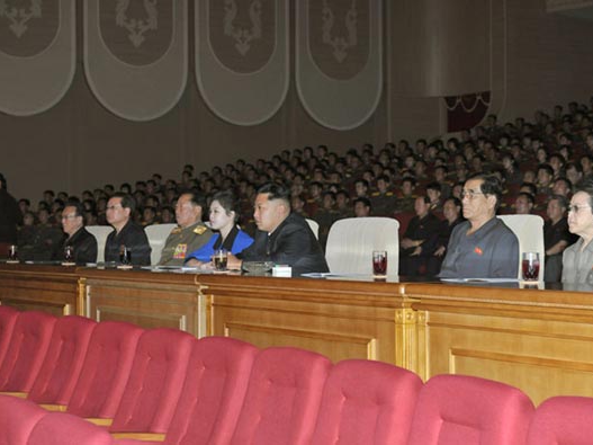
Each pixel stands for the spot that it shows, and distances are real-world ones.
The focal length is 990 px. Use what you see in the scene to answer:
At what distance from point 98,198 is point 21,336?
9051 millimetres

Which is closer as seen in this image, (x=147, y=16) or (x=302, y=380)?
(x=302, y=380)

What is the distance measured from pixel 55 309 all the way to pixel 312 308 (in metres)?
2.23

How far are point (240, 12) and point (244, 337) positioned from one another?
1122 centimetres

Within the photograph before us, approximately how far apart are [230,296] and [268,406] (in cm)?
139

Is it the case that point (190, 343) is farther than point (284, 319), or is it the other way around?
point (284, 319)

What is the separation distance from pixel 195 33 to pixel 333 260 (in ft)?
31.5

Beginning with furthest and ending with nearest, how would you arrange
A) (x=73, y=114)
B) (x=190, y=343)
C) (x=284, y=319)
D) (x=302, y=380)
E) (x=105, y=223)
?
(x=73, y=114)
(x=105, y=223)
(x=284, y=319)
(x=190, y=343)
(x=302, y=380)

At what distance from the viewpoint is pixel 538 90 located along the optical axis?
15.1 m

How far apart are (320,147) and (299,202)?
4261 mm

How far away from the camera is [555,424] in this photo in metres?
1.66

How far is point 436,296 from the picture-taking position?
9.31 ft

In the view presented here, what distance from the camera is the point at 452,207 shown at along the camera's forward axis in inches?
310

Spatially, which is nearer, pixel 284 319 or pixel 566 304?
pixel 566 304

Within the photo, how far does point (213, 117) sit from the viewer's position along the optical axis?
14902 millimetres

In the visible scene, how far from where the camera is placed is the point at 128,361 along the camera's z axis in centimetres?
310

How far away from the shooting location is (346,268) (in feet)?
16.6

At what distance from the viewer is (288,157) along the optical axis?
1458cm

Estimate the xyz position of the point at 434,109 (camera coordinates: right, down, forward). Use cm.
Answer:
(224, -182, 1607)

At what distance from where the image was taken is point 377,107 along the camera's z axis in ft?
52.5

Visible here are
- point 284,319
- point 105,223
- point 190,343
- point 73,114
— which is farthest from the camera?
point 73,114

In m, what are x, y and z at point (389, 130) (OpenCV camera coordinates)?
(1.51, -1.49, 16.00)

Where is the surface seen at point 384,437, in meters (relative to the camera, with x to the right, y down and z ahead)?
(0.18, 0.44, 2.02)
